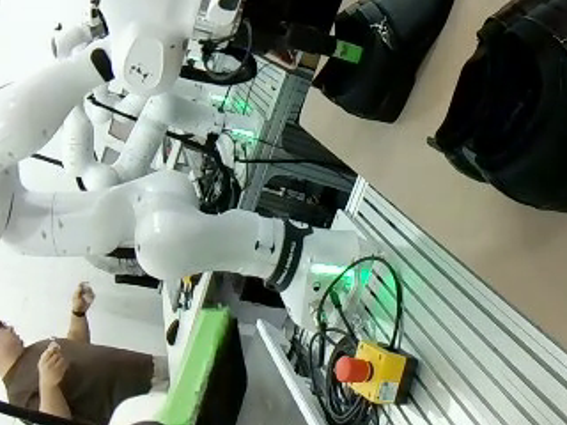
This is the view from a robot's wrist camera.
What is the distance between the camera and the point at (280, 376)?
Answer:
The point at (280, 376) sits about 124.0 cm away.
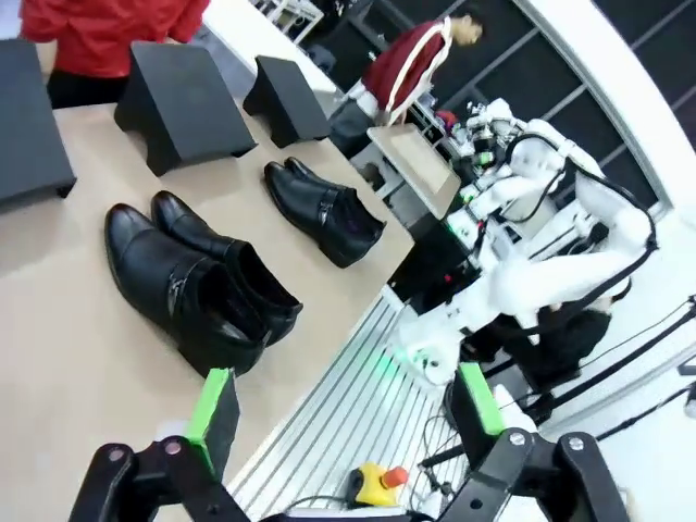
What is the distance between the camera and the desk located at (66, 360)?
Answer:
The desk located at (66, 360) sits about 32.7 cm away.
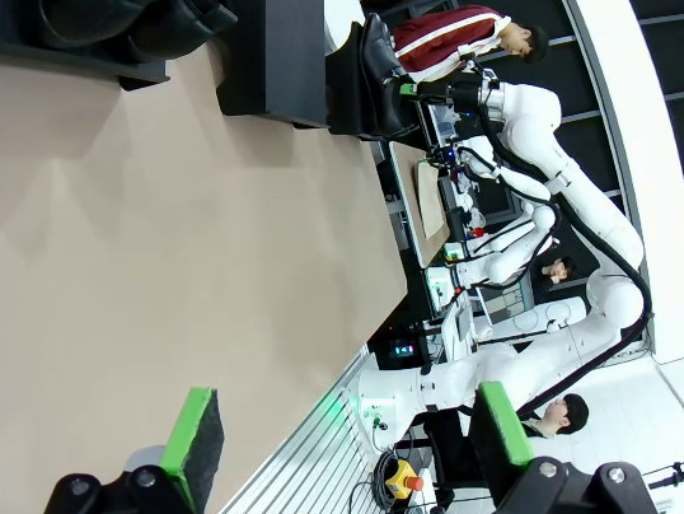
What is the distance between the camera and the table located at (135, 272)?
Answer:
The table located at (135, 272) sits about 37.0 cm away.
